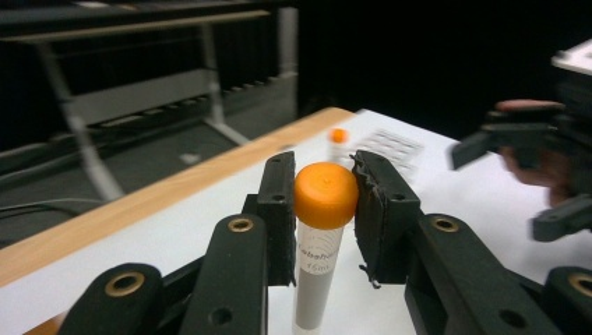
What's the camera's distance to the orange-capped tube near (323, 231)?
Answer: ~9.2 centimeters
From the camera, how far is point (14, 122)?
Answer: ~166.3 centimeters
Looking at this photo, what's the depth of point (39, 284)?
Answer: ~33.7 centimeters
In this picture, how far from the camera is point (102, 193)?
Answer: ~142.3 centimeters
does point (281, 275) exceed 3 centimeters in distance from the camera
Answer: yes
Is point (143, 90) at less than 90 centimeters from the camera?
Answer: no
